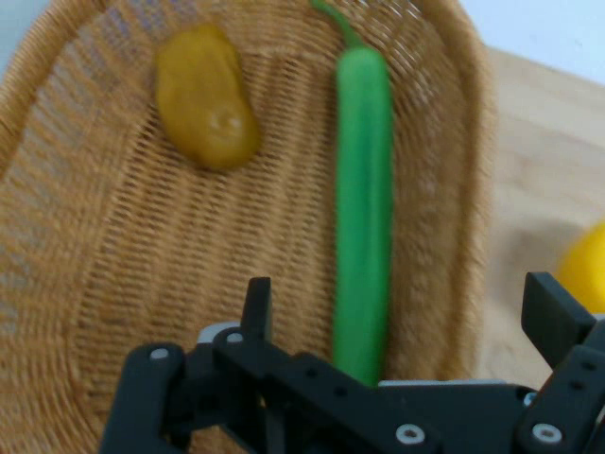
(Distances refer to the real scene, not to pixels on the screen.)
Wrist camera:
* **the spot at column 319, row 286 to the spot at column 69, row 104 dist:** 18.7 centimeters.
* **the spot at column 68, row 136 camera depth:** 35.0 centimeters.
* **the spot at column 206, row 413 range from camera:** 13.5 centimeters.
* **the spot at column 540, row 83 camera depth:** 38.2 centimeters.
